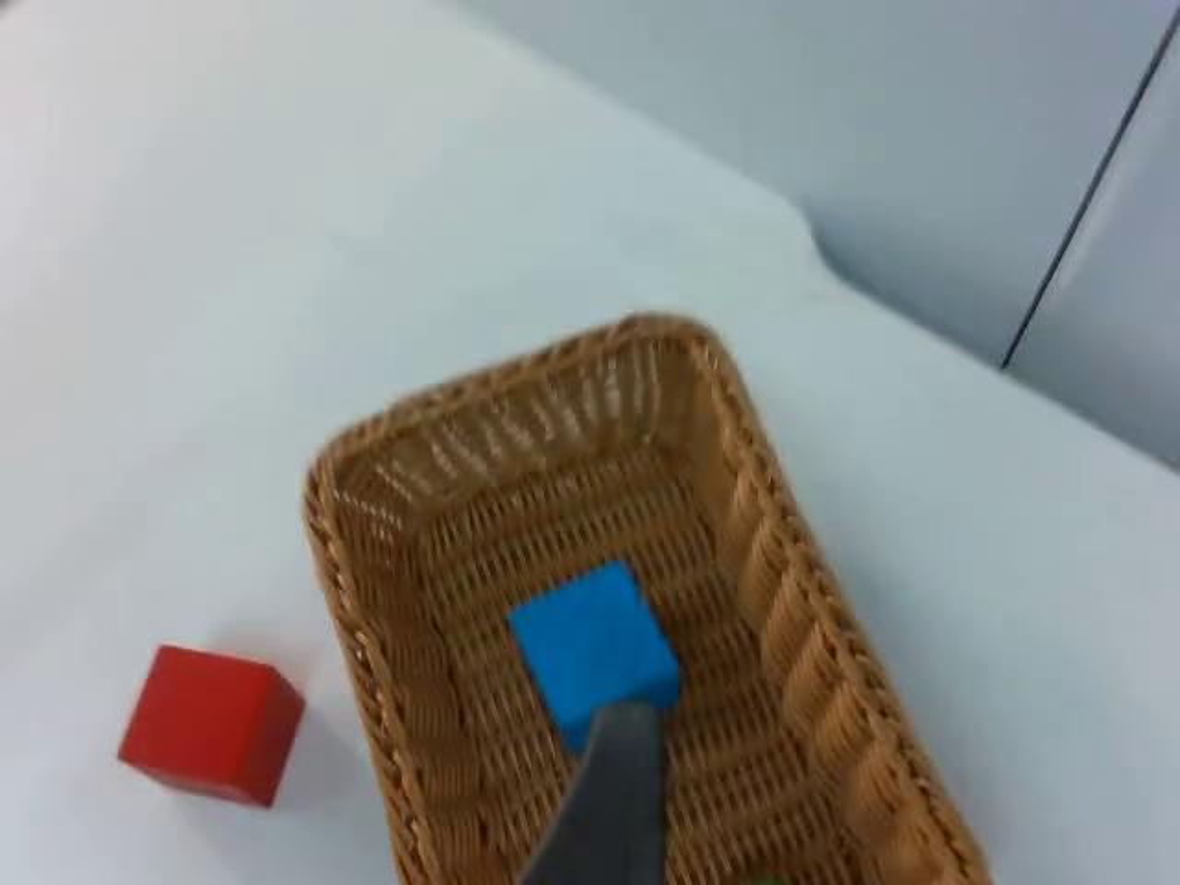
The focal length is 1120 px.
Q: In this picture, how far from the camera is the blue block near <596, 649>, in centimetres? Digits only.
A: 42
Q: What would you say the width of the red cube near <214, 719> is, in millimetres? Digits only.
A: 63
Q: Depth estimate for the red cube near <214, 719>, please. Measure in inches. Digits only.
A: 17
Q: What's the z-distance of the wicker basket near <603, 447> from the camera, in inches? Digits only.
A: 20
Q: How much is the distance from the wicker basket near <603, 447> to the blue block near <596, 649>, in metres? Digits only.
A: 0.13
